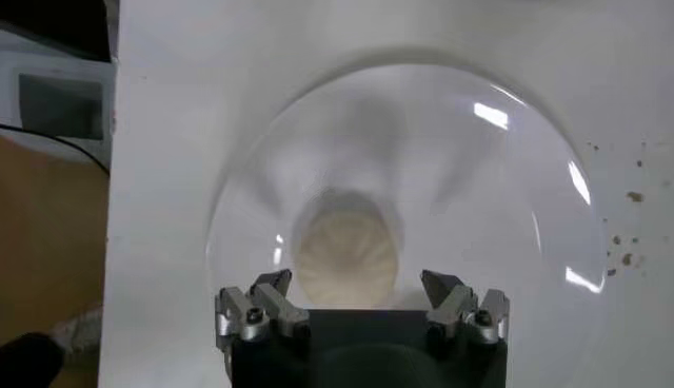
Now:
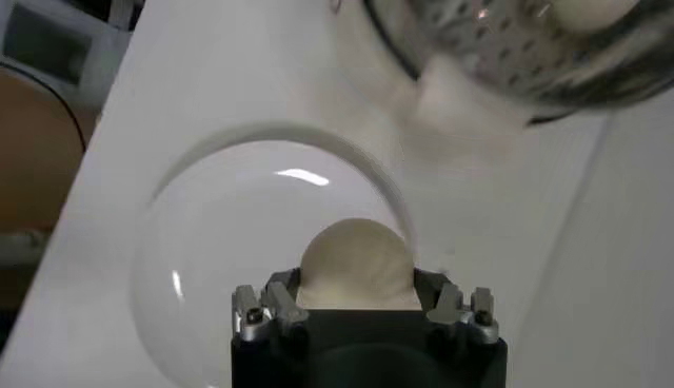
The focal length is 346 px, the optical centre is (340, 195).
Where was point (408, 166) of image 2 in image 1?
[562, 39]
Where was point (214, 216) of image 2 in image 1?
[313, 210]
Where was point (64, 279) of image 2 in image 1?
[149, 362]
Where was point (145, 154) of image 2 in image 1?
[190, 155]
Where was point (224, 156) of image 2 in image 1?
[299, 114]
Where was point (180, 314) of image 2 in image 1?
hidden
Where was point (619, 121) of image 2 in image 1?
out of view
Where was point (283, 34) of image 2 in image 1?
out of view
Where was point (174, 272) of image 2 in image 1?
hidden
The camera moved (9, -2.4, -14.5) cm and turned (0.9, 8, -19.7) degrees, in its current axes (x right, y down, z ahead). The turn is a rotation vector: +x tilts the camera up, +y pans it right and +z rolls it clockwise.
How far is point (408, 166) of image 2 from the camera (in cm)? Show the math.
Same point in image 1: (562, 39)
Lens distortion: small
With the camera's turn undone = (562, 39) rotated by (-0.9, -8, 19.7) degrees = (533, 126)
Parallax in x = 533 - 408 = 125 px
Pixels from centre = 533 - 340 = 193 px
Depth = (focal length * move right - pixels from centre * move ahead) / parallax = (346 * 9 - 193 * (-14.5)) / 125 = (3114 - (-2798.5)) / 125 = 5912.5 / 125 = 47.3 cm
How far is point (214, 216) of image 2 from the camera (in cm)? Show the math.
Same point in image 1: (313, 210)
Lens distortion: small
With the camera's turn undone = (313, 210) rotated by (-0.9, -8, 19.7) degrees = (260, 197)
Parallax in x = 260 - 214 = 46 px
Pixels from centre = 260 - 340 = -80 px
Depth = (focal length * move right - pixels from centre * move ahead) / parallax = (346 * 9 - (-80) * (-14.5)) / 46 = (3114 - 1160) / 46 = 1954 / 46 = 42.5 cm
